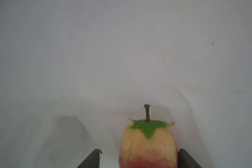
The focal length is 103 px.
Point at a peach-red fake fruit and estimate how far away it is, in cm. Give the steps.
Pixel: (148, 153)
Edges: (121, 143), (176, 143)
Apparent span = 176 - 121 = 55 px
Real span ≈ 4.1 cm
Distance = focal length * real span / apparent span = 103 * 4.1 / 55 = 7.7 cm
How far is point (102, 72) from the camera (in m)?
0.161
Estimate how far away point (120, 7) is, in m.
0.176
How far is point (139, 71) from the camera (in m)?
0.146
